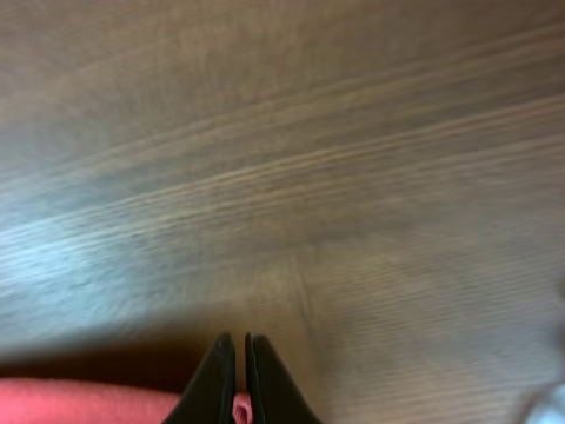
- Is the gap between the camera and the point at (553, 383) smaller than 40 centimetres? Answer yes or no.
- yes
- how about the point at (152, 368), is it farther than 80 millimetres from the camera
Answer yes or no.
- yes
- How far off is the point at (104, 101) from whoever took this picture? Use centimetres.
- 18.3 centimetres.
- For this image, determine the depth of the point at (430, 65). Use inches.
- Close to 6.7 inches.
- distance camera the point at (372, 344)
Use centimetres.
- It's roughly 17.2 centimetres from the lens.
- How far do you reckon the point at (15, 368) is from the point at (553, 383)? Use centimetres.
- Looks like 25.2 centimetres.
